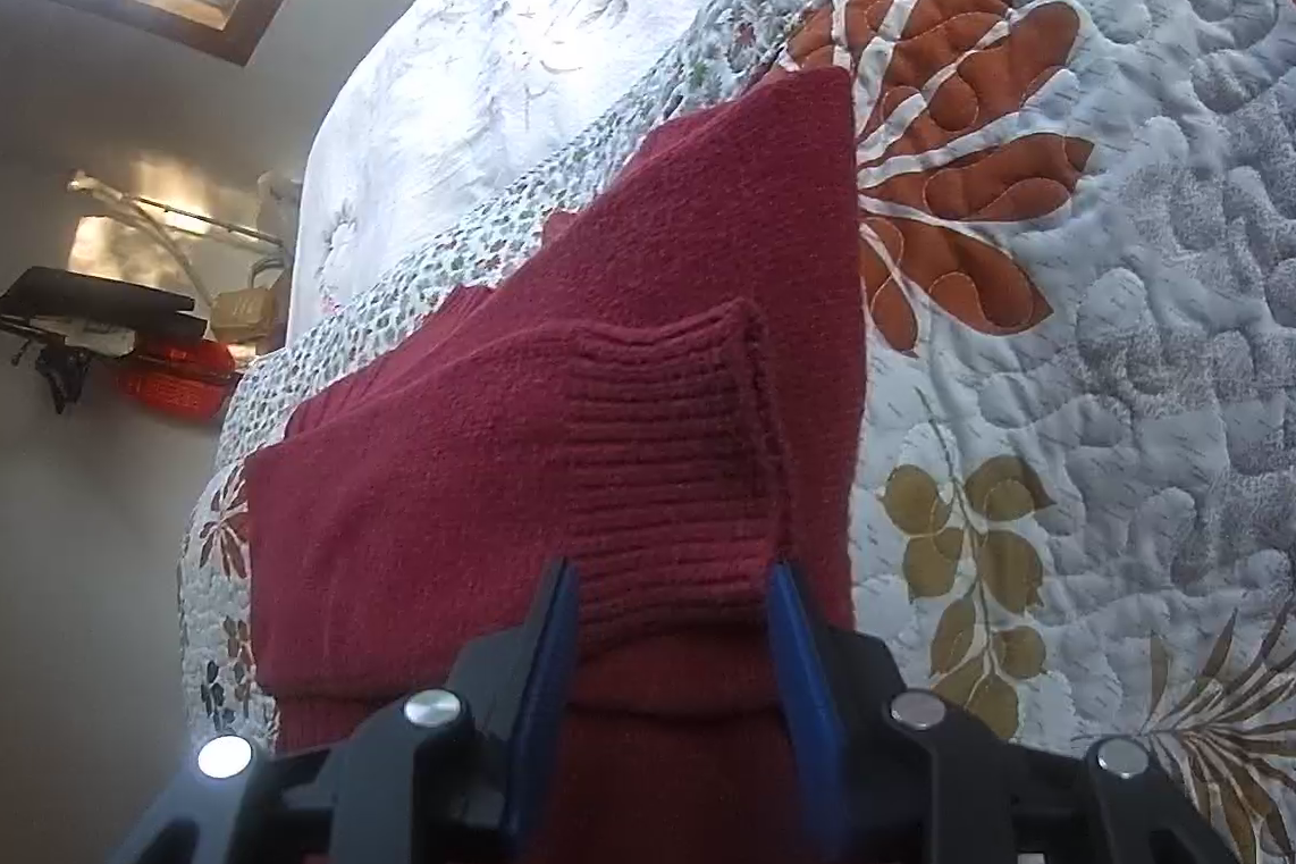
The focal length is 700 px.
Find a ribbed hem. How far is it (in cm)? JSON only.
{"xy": [676, 458], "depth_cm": 18.1}
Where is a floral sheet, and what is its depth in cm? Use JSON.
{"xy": [1206, 38], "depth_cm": 13.6}
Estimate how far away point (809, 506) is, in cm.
16.8
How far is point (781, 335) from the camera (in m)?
0.171
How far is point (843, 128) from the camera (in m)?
0.182
